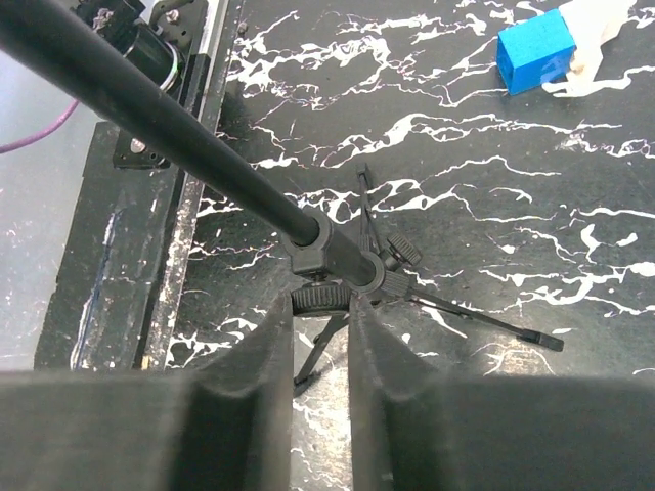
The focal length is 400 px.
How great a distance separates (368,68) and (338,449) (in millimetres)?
299

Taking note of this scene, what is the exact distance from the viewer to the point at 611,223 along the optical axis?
9.87 inches

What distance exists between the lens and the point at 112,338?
365 millimetres

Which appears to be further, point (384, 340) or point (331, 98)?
point (331, 98)

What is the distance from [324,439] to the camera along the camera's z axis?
278mm

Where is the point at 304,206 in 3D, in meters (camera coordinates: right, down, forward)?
(-0.019, -0.035, 0.327)

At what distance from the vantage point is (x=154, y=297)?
366 millimetres

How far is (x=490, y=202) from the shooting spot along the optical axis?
279 mm

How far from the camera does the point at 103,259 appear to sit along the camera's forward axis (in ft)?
1.271

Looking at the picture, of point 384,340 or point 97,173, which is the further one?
point 97,173

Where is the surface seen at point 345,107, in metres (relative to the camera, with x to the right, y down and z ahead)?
(0.015, -0.119, 0.336)

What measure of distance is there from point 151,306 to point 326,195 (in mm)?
190

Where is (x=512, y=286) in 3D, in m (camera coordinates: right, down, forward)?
(0.120, 0.024, 0.261)

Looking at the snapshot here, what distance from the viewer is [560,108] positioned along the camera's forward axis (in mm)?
277

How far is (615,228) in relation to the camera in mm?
249

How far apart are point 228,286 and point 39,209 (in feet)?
0.884

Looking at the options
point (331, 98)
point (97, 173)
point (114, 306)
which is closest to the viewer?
point (331, 98)

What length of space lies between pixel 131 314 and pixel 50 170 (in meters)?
0.216

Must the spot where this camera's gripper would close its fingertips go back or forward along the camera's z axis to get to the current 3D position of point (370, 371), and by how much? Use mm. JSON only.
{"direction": "back", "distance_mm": 62}

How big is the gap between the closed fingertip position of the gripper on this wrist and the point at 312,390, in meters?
0.162

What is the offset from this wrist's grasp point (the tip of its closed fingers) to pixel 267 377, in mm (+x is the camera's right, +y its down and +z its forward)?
(-10, 5, -72)

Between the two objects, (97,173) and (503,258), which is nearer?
(503,258)

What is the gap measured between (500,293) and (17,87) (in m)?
0.616

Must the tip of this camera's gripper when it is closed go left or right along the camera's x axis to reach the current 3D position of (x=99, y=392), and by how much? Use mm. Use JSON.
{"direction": "left", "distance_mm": 17}

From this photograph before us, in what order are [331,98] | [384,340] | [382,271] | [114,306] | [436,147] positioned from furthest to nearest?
[114,306], [331,98], [436,147], [382,271], [384,340]

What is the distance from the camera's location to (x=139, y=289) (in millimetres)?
369

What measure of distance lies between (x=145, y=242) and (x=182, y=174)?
75 mm
